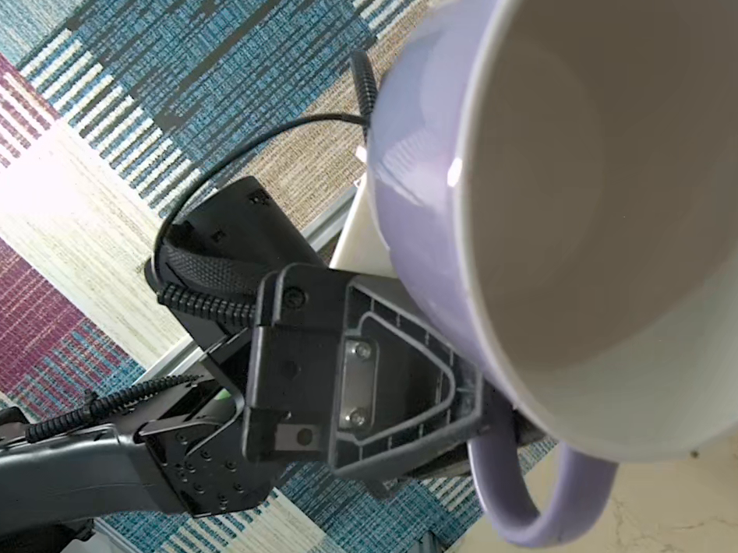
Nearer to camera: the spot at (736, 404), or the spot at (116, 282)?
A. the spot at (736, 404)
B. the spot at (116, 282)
A. the spot at (736, 404)
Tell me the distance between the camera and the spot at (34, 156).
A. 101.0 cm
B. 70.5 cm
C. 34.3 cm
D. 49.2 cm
B. 70.5 cm
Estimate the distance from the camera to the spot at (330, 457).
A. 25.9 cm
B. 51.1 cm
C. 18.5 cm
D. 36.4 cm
C. 18.5 cm
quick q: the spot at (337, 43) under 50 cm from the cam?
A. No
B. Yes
A. No
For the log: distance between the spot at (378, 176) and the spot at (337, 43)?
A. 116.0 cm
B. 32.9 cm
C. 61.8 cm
C. 61.8 cm
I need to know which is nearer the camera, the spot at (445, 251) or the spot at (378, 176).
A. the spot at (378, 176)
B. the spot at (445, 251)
B. the spot at (445, 251)
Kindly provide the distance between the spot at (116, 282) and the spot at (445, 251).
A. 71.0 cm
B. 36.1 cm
A. 71.0 cm
